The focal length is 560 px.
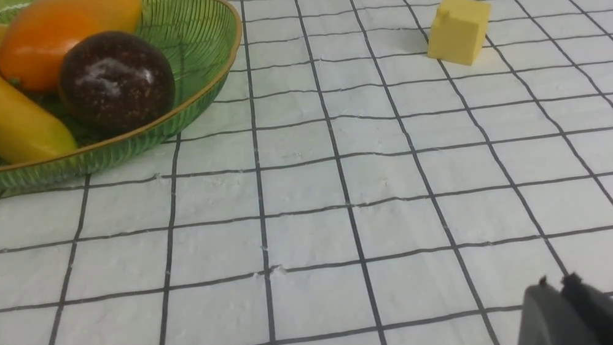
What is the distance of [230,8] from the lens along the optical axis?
16.50 inches

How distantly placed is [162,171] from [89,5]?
0.146 metres

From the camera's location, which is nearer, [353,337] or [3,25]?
[353,337]

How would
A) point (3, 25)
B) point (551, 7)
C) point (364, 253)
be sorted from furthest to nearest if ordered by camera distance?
point (551, 7) → point (3, 25) → point (364, 253)

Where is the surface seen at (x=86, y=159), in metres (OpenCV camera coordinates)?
(-0.117, -0.007, 0.307)

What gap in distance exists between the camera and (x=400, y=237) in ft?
0.951

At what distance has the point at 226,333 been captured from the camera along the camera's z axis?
25.3cm

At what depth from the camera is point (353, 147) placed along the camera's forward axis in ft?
1.142

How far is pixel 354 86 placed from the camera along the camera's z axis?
40.2cm

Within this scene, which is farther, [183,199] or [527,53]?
[527,53]

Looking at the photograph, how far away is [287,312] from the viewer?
10.23 inches

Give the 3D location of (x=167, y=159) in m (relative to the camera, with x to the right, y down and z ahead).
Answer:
(-0.085, -0.008, 0.350)

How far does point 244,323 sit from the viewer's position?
0.257m

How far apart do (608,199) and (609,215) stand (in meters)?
0.013

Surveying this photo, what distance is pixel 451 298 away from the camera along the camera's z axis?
0.259 m

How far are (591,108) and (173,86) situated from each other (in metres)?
0.277

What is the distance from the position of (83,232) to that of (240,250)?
0.287ft

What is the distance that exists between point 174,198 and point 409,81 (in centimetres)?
18.7

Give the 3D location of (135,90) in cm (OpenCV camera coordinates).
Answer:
(-10.2, -4.9, 34.4)

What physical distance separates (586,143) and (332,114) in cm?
16.2

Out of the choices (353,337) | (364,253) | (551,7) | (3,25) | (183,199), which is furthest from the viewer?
(551,7)

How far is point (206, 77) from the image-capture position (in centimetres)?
39.9

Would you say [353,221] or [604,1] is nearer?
[353,221]
